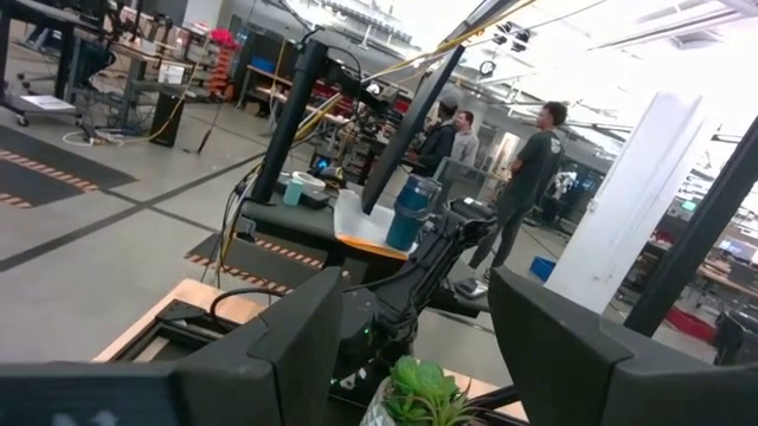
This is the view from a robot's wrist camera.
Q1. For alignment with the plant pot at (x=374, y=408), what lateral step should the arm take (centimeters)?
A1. 2.1 centimeters to the left

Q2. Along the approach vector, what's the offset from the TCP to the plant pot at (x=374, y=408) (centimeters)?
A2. roughly 28.4 centimeters

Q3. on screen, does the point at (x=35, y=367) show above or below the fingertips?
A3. below

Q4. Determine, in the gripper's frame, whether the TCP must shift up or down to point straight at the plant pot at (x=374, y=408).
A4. down

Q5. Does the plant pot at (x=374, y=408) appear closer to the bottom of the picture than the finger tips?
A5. yes

